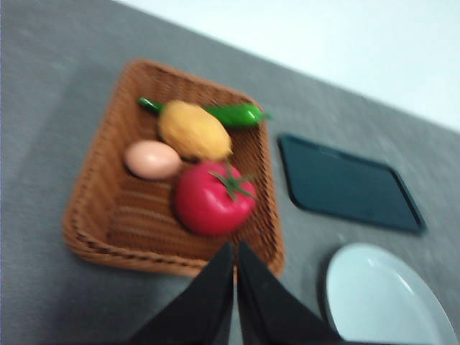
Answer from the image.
(1) Does the left half of the photo contain more or less of the pale egg at (152, 159) than the right half?
Solution: more
(2) Would pulling the pale egg at (152, 159) to the left bring it closer to the centre of the photo?
Solution: no
(3) Which side of the photo, top or bottom, should a crop start from so that the yellow-orange fruit at (195, 131) disappears before the tomato at (213, 200)?
Solution: top
